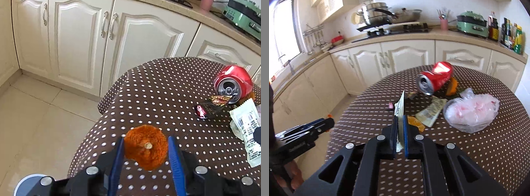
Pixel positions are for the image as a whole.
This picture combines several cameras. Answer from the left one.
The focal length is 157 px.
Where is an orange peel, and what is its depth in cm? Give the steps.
Position in the image: (146, 150)
Edges: (146, 124), (146, 170)
Apparent size = 170 − 124 = 46 px
True size ≈ 3.7 cm
Distance = focal length × true size ÷ apparent size = 157 × 3.7 ÷ 46 = 12.6 cm
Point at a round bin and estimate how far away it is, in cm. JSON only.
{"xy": [25, 188], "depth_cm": 39.4}
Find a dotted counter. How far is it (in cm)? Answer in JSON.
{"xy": [169, 94], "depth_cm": 25.9}
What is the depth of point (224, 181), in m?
0.070
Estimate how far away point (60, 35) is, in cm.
74.8
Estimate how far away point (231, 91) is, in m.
0.265
